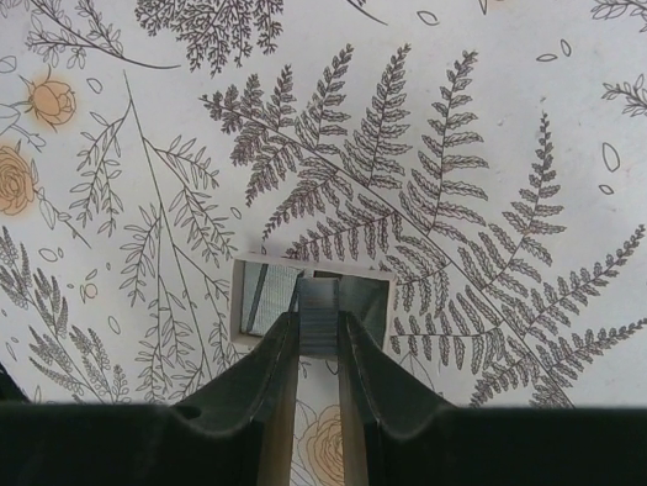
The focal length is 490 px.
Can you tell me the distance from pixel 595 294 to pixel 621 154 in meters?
0.042

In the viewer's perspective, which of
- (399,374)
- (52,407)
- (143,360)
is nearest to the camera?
(52,407)

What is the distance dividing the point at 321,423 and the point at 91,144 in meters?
0.135

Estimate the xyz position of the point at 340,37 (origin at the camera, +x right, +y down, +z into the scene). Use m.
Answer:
(0.005, -0.065, 0.155)

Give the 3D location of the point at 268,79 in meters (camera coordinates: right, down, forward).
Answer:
(-0.018, -0.054, 0.163)

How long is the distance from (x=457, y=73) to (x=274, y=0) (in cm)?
6.3

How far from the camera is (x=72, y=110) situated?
0.183 meters

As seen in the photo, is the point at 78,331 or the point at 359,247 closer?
the point at 359,247

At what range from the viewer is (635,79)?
0.447 ft

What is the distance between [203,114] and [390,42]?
67mm

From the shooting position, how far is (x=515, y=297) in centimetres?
15.2

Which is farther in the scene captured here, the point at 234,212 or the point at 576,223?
the point at 234,212

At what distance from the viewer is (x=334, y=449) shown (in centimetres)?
17.6

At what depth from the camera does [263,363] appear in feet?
0.327

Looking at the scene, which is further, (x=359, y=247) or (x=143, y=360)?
(x=143, y=360)

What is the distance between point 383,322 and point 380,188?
0.043 meters

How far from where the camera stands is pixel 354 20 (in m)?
0.153

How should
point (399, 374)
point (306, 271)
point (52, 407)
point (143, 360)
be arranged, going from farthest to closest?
point (143, 360), point (306, 271), point (399, 374), point (52, 407)

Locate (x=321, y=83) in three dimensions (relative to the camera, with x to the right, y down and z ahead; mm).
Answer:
(-1, -51, 158)

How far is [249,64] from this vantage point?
16.3 centimetres

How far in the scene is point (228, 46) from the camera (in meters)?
0.164

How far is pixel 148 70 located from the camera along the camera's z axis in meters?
0.173
